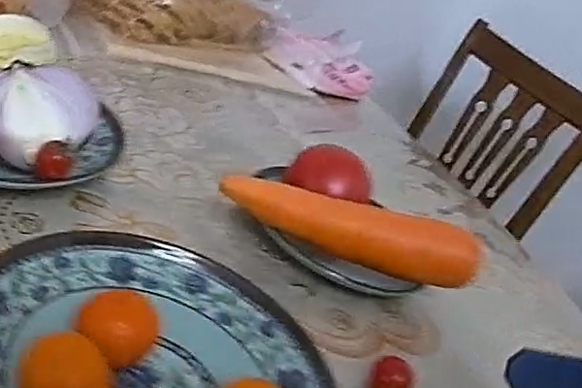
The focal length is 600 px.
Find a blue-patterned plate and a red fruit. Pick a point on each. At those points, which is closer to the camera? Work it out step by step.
Blue-patterned plate: at (221, 329), depth ≈ 29.9 cm
Red fruit: at (329, 172), depth ≈ 40.6 cm
Compare the depths: 29.9 < 40.6
Closer to the camera: blue-patterned plate
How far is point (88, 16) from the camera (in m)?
0.62
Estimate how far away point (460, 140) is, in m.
1.21
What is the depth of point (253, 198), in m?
0.36
